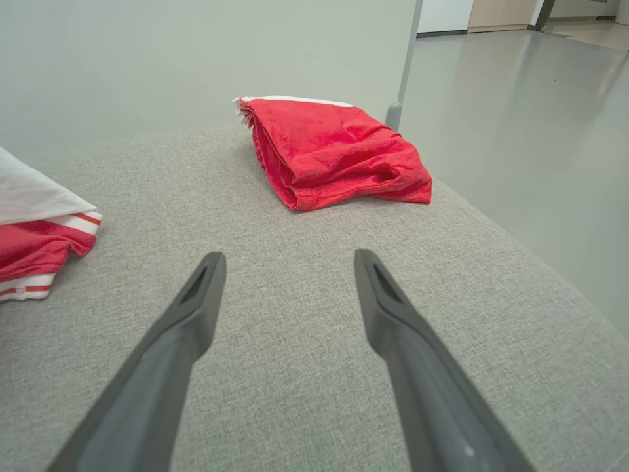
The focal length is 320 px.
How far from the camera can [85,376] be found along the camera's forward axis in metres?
0.154

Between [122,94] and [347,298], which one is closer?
[347,298]

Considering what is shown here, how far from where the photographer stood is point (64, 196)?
19.6cm

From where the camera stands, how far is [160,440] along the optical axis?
0.194 ft

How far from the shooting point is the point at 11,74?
49.9 centimetres

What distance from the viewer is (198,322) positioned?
3.11 inches

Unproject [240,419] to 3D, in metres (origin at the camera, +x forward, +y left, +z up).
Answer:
(0.151, 0.036, -0.088)

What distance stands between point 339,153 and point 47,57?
602mm

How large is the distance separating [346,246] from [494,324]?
0.104m

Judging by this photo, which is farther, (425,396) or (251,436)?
(251,436)

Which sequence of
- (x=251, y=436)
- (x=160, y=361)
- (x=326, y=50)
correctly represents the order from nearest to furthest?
1. (x=160, y=361)
2. (x=251, y=436)
3. (x=326, y=50)

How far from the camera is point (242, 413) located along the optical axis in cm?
15.3

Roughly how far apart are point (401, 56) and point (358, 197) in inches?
27.19

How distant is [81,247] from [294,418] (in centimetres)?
17.8

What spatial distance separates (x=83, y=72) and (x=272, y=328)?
2.147 ft

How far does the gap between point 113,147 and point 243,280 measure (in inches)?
10.59

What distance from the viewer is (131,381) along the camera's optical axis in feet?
0.193

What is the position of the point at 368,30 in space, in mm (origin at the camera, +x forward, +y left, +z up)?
(747, -123, 471)

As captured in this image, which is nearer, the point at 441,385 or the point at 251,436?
the point at 441,385

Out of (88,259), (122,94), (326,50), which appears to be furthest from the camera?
(326,50)

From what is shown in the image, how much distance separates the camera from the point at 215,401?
15.5 cm

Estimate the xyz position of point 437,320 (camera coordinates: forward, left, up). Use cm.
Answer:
(20.7, -7.5, -5.2)

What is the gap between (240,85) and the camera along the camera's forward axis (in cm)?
69.2
